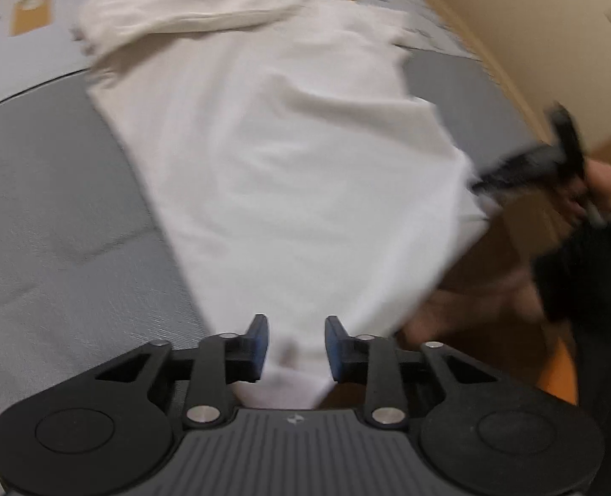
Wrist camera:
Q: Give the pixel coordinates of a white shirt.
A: <273, 167>
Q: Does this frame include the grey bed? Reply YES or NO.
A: YES
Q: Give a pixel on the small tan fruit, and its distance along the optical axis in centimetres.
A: This image doesn't seem to have a small tan fruit in it.
